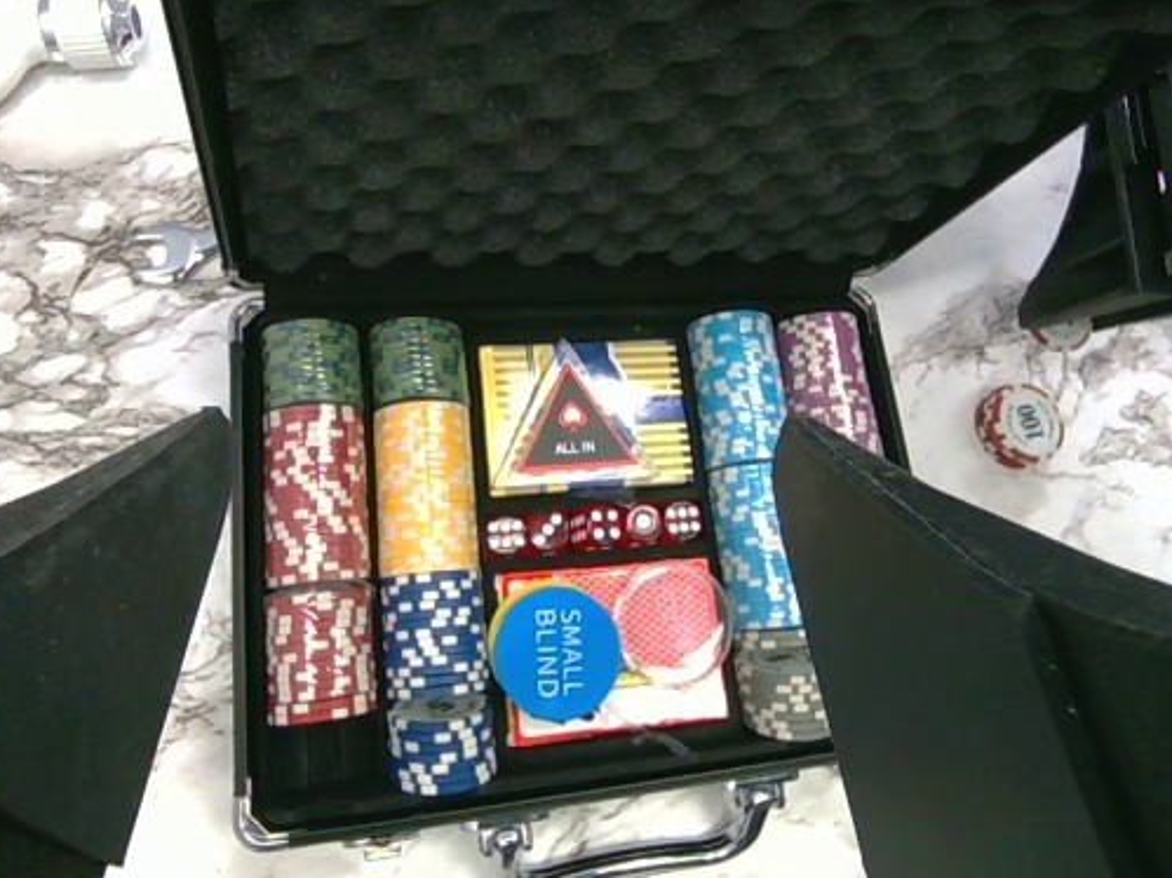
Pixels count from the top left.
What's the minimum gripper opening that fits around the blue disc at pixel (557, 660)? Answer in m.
about 0.049 meters

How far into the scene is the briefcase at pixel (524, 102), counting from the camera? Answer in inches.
about 11.4 inches

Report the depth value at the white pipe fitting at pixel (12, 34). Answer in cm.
about 40.6 centimeters

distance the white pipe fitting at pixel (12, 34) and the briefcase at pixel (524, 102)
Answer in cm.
about 26.4 centimeters

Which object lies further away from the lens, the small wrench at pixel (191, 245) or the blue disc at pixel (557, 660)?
the small wrench

